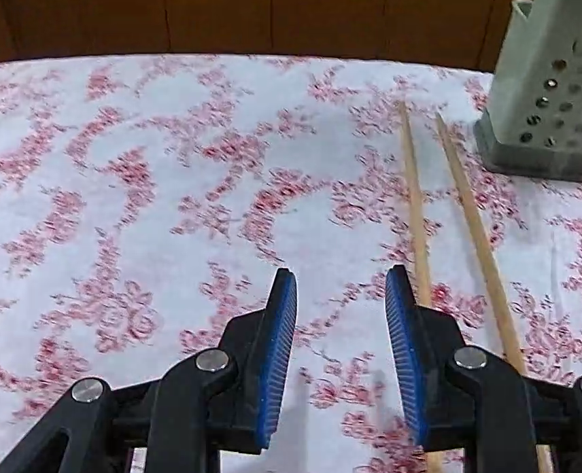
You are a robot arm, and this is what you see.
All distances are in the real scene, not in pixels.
| Euclidean distance point 168,413 to point 369,136 | 24 cm |
| Euclidean distance point 210,189 to point 14,119 | 21 cm |
| Euclidean distance point 393,418 to point 245,96 | 24 cm |
| depth at point 369,136 | 28 cm |
| camera-to-point 210,189 distance | 25 cm |
| point 168,413 depth (from camera) | 7 cm |
| point 245,96 camera depth | 30 cm |
